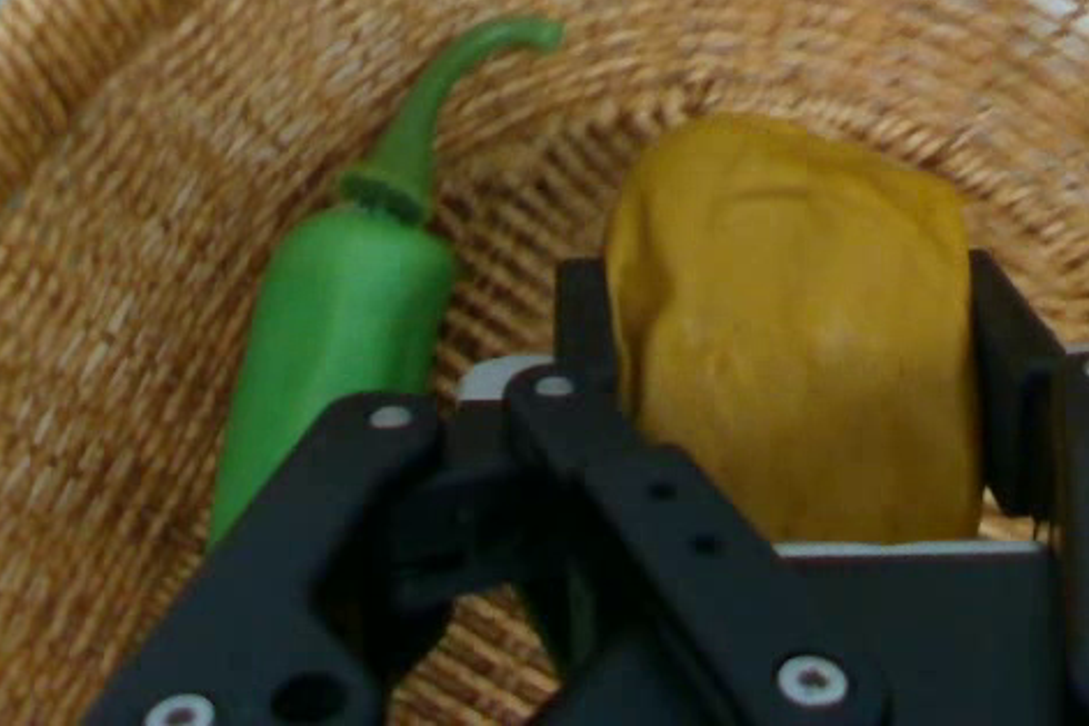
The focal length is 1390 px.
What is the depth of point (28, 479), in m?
0.23
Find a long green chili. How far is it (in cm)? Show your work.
Location: (338, 334)
Opposite edges: (279, 246), (445, 311)
Apparent size = √((445 − 279)² + (311 − 246)²) = 178 px
Physical size ≈ 3.0 cm
Depth = focal length × physical size / apparent size = 1390 × 3.0 / 178 = 23.4 cm
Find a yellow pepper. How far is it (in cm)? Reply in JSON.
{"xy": [794, 310], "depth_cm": 16.7}
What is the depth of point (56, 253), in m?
0.22
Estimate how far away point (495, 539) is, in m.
0.14
